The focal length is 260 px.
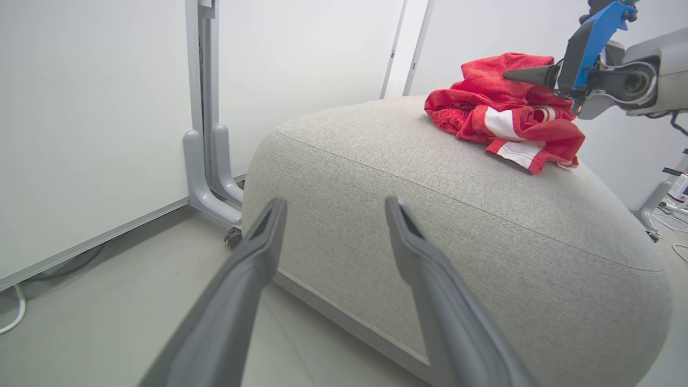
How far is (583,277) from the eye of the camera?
0.777 ft

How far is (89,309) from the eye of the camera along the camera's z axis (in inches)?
16.96

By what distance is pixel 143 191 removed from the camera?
527 mm

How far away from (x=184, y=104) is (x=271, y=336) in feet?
1.601

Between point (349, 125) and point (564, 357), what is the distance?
0.369 metres

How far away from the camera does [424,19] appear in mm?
1265

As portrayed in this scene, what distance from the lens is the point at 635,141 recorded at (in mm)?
1033

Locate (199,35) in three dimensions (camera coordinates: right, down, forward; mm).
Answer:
(-292, -305, 522)

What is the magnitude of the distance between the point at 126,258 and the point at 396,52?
4.674 ft

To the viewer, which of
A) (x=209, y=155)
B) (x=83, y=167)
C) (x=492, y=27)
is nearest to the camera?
(x=83, y=167)

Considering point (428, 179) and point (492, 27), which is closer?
point (428, 179)

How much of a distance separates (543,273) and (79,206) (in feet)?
2.207

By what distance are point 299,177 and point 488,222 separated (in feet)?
0.767

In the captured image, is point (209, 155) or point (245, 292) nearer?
point (245, 292)

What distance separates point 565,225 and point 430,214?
0.132 meters

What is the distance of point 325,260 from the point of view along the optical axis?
0.370 metres

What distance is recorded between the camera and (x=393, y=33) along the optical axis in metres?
1.322

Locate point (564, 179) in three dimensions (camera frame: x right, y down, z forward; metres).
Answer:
(0.285, -0.008, 0.330)

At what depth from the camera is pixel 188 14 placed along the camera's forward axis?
48.1cm

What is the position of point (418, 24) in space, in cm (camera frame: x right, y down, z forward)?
(37.2, -80.1, 129.0)

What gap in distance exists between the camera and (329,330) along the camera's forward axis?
0.484m

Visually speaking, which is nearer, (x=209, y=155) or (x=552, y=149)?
(x=552, y=149)

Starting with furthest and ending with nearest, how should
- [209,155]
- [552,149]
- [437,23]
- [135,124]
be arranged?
[437,23], [209,155], [135,124], [552,149]
